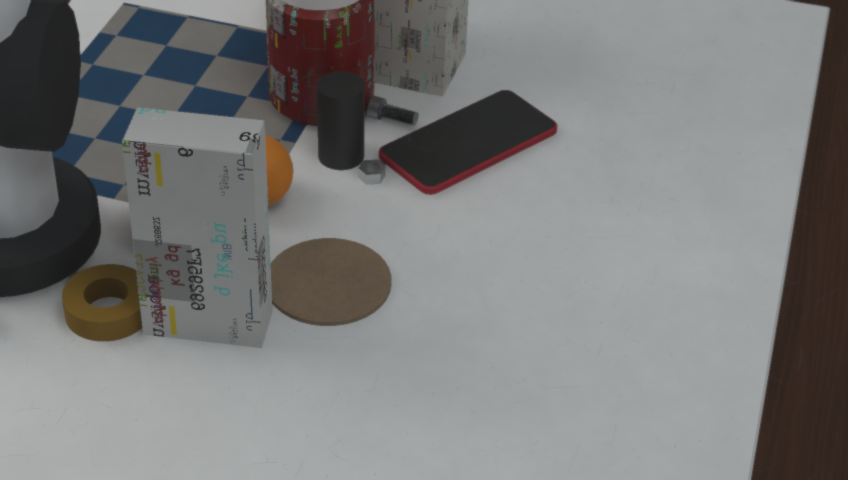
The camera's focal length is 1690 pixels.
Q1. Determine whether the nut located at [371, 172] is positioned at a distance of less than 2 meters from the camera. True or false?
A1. true

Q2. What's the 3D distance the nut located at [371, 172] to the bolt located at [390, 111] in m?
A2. ~0.08 meters

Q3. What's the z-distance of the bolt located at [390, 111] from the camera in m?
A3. ~1.41 meters

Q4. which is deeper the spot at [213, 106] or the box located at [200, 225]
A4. the spot at [213, 106]

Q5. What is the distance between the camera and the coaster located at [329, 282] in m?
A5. ~1.26 meters

